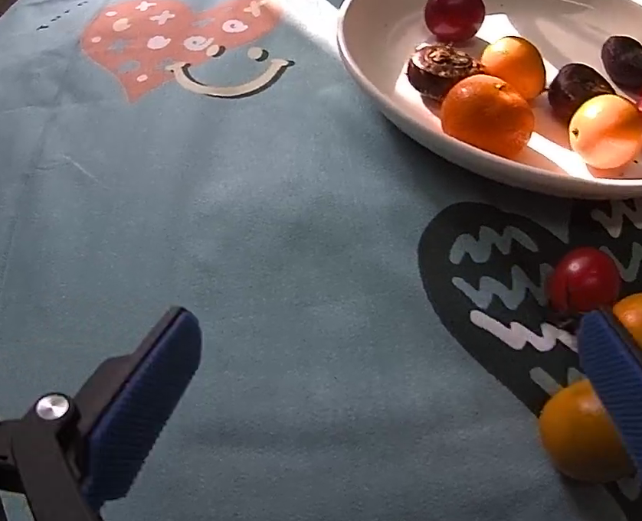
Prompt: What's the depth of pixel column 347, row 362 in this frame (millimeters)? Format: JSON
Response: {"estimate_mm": 174}

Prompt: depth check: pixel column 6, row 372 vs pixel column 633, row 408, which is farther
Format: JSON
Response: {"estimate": "pixel column 6, row 372"}

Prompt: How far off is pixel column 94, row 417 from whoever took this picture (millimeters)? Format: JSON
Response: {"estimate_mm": 78}

